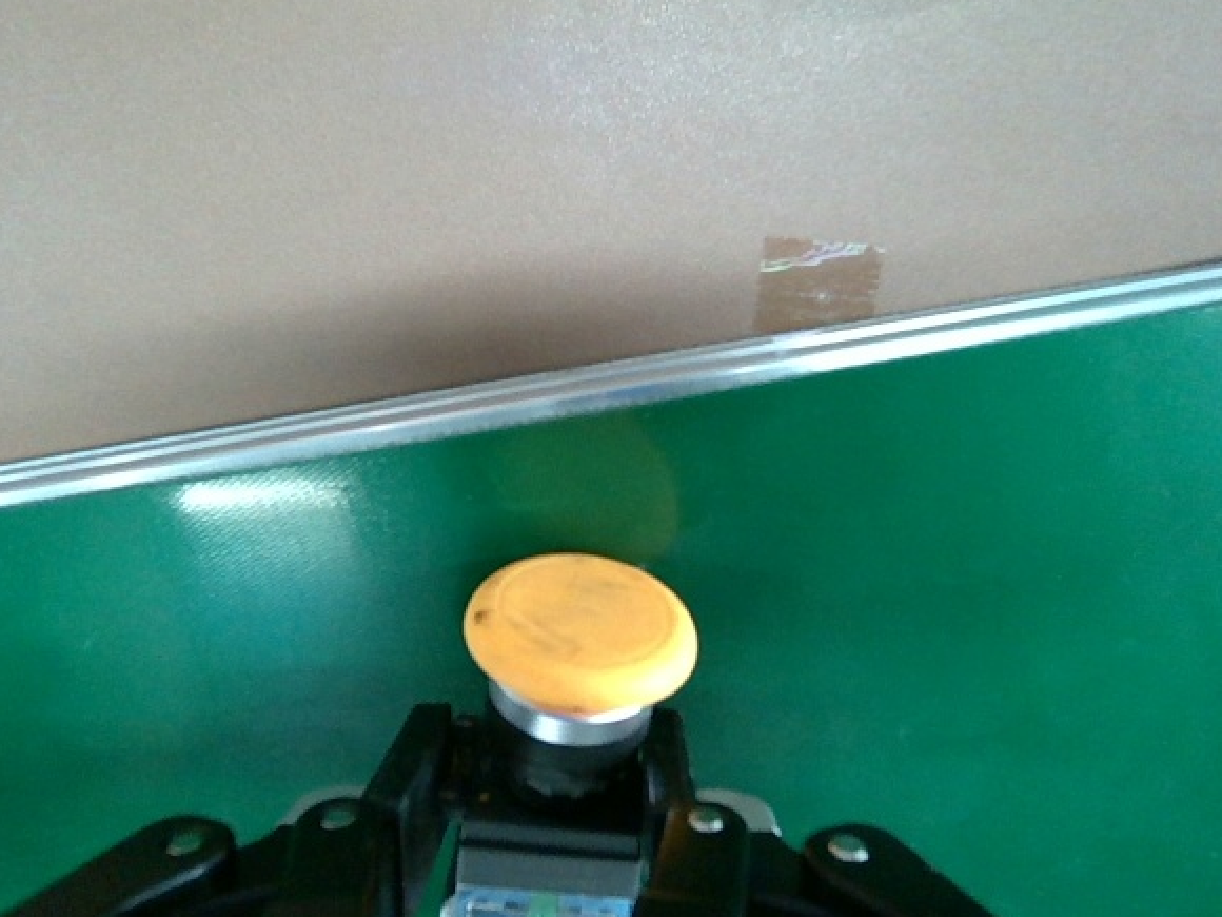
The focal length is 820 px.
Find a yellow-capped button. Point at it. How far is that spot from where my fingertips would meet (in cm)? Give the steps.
Where the fingertips would meet: at (550, 758), depth: about 16.4 cm
Yellow-capped button: at (582, 635), depth: about 13.4 cm
Ahead = object depth - fingertip depth = 13.4 - 16.4 = -3.0 cm
Right of the fingertips: about 0.7 cm
Down from the fingertips: about -3.1 cm
Distance = sqrt(ahead^2 + right^2 + down^2) = sqrt((-3.0)^2 + 0.7^2 + (-3.1)^2) = 4.4 cm
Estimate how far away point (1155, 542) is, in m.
0.153
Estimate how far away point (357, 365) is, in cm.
21.2
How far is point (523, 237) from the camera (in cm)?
20.0
